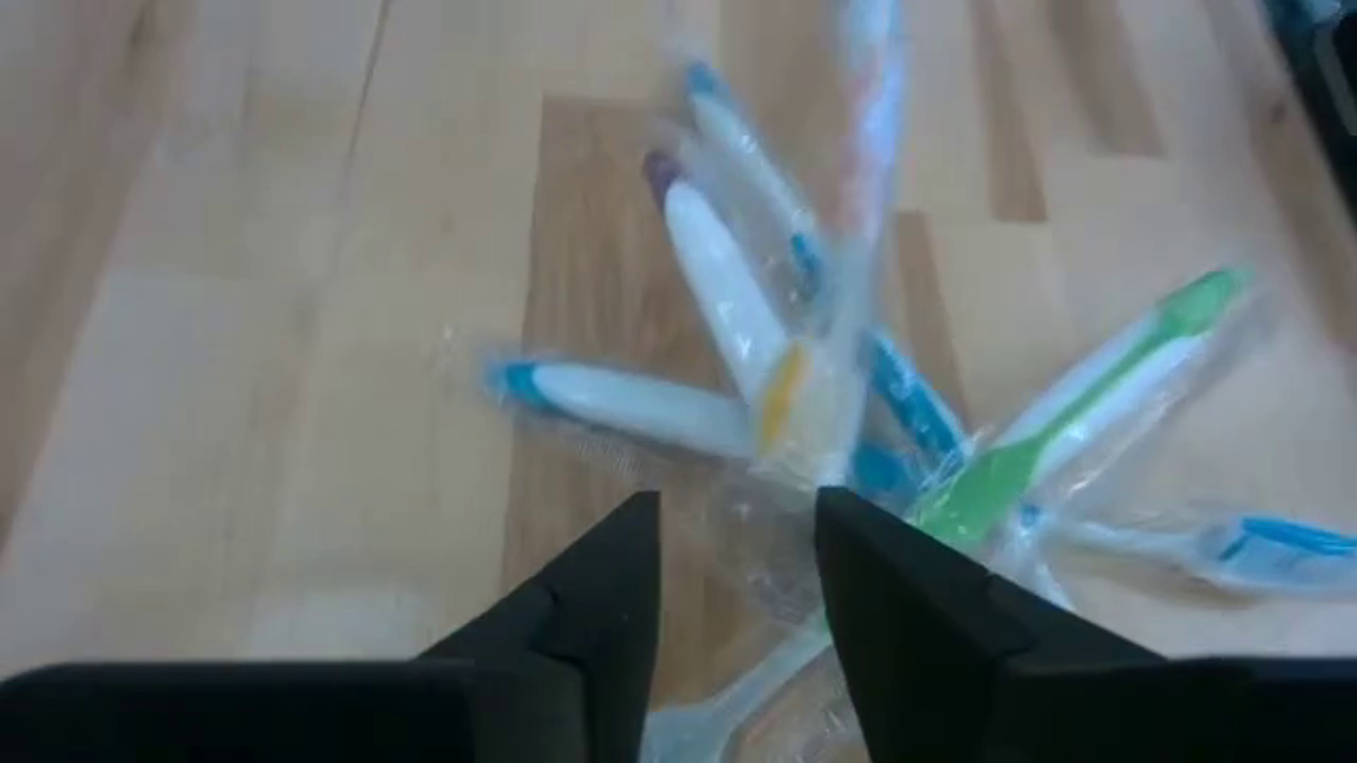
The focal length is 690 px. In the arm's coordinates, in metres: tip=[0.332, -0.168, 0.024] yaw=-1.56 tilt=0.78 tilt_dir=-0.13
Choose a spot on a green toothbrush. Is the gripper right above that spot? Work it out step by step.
Green toothbrush: at (1099, 391)
Spot straight below the gripper: (711, 547)
Gap right in the image ≈ 0.084 m
Gap up in the image ≈ 0.033 m
Image right, in the arm's axes = (cos(yaw), sin(yaw)) = (cos(-1.56), sin(-1.56)) = (0.011, -1.000)
Image up, in the arm's axes = (-sin(yaw), cos(yaw)) = (1.000, 0.011)
Move = gap right · image right + gap up · image up = 0.084 · (0.011, -1.000) + 0.033 · (1.000, 0.011) = (0.034, -0.084) m
Goal = tip + move = (0.332, -0.168) + (0.034, -0.084) = (0.366, -0.252) m
Length of the move = √(0.034² + (-0.084)²) = 0.091 m
Lined up (within 0.02 m)? 0.091 ≥ 0.02, so no
